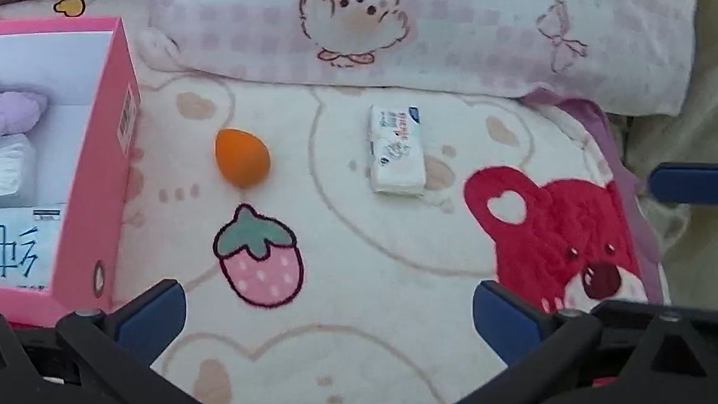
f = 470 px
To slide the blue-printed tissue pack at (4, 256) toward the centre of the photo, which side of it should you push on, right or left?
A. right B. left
B. left
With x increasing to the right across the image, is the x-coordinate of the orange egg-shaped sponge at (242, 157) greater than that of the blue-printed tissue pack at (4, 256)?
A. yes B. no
A. yes
